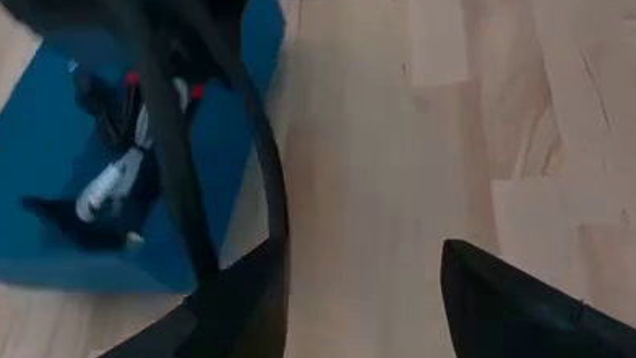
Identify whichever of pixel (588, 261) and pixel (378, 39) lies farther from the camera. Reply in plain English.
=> When pixel (588, 261) and pixel (378, 39) are compared by camera distance, the farther is pixel (378, 39).
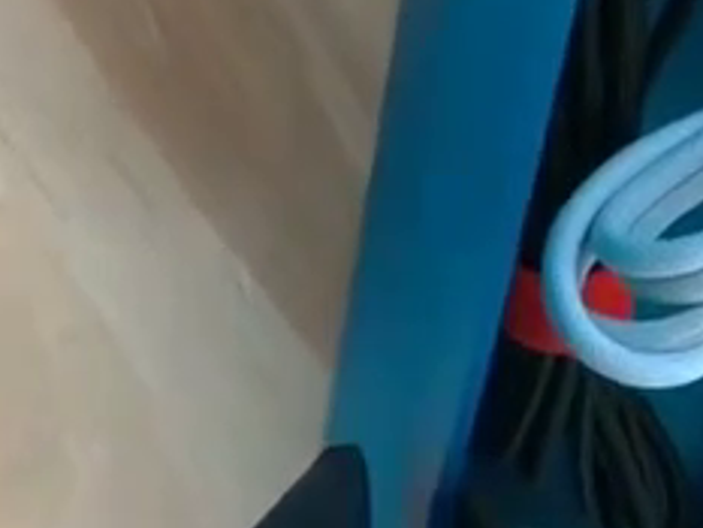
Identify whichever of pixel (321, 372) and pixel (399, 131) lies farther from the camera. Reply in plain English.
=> When pixel (321, 372) and pixel (399, 131) are compared by camera distance, the farther is pixel (321, 372).
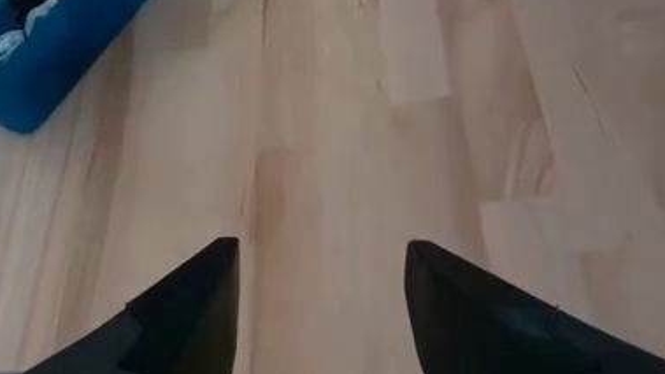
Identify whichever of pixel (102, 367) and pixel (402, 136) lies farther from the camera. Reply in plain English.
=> When pixel (102, 367) and pixel (402, 136) are compared by camera distance, the farther is pixel (402, 136).
